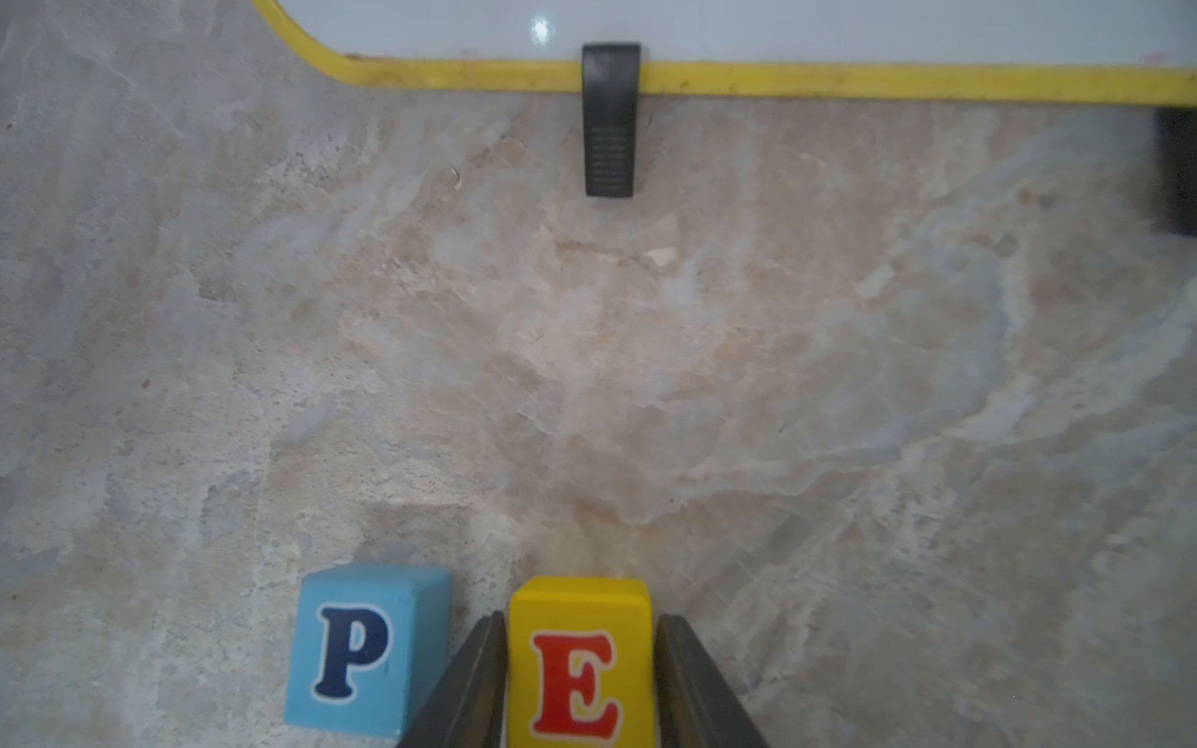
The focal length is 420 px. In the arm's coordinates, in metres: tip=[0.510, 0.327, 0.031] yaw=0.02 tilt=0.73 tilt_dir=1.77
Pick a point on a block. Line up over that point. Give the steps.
Block: pixel (580, 647)
Going straight down, the gripper lands at: (584, 632)
Offset right in the picture ≈ 0.001 m
Offset up in the picture ≈ 0.001 m
Picture right, in the arm's axes = (cos(yaw), sin(yaw)) = (cos(0.02), sin(0.02)) = (1.000, 0.020)
Picture up, in the arm's axes = (-sin(yaw), cos(yaw)) = (-0.020, 1.000)
Move = offset right × picture right + offset up × picture up = 0.001 × (1.000, 0.020) + 0.001 × (-0.020, 1.000) = (0.001, 0.001) m
New position = tip + move = (0.510, 0.327) + (0.001, 0.001) = (0.511, 0.328) m
Distance to move = √(0.001² + 0.001²) = 0.001 m
Lined up already (within 0.02 m)? 0.001 < 0.02, so yes
